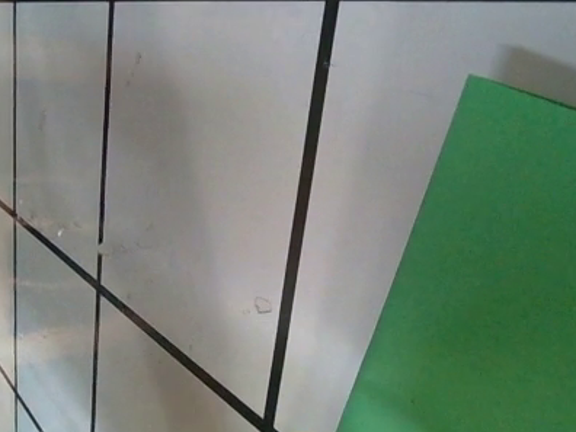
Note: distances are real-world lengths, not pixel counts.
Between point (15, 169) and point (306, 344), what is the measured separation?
0.690 feet

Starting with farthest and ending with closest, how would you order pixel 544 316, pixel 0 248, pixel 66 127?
pixel 0 248
pixel 66 127
pixel 544 316

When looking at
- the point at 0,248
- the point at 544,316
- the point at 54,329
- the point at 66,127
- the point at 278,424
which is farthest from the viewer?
the point at 0,248

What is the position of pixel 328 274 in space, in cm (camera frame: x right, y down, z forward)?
(0.8, 1.2, 12.0)

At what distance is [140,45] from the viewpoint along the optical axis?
17.5 centimetres

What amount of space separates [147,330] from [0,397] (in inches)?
8.20

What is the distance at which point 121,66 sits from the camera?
0.605 ft

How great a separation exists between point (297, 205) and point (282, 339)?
0.032 meters

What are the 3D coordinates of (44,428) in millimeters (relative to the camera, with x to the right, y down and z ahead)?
(-120, 104, 271)

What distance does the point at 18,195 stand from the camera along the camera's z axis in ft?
0.901

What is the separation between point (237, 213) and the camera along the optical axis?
0.142 meters

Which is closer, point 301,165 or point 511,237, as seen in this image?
point 511,237

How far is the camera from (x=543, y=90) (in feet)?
0.280

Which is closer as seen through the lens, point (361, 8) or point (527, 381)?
point (527, 381)

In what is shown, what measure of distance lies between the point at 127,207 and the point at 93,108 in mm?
41

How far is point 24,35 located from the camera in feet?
0.827

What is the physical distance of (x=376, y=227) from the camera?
0.360 ft

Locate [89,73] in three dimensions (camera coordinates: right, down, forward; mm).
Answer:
(-70, -50, 203)

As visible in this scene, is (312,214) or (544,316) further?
(312,214)

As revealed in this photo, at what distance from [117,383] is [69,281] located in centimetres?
5.2

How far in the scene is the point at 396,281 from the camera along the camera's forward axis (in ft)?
0.350

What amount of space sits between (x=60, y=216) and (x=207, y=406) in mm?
116

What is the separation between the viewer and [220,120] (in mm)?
146
